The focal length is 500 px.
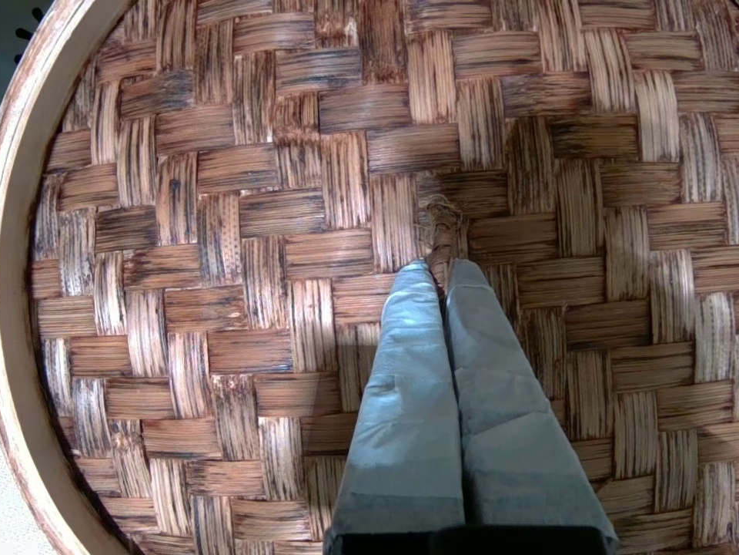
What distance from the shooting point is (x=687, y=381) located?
14.1 cm

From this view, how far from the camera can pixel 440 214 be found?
0.467 feet

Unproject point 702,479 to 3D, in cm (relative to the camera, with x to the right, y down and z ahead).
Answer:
(10.1, 6.1, 14.3)

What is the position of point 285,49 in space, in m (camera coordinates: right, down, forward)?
(-0.024, -0.066, 0.147)

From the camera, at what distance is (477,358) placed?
0.334ft

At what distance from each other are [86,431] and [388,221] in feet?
0.38

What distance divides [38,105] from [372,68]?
100 mm

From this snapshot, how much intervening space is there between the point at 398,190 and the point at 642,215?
0.07 meters

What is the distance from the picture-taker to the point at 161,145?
15.3 centimetres

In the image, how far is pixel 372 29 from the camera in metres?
0.14

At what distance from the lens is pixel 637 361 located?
0.464 feet

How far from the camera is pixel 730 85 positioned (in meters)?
0.13

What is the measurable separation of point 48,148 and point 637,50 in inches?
6.96

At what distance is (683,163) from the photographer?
0.14 m

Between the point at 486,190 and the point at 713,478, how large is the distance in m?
0.11

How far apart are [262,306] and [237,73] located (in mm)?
69

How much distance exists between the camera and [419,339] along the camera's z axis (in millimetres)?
109

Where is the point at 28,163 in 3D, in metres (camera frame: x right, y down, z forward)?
(-0.103, -0.035, 0.157)
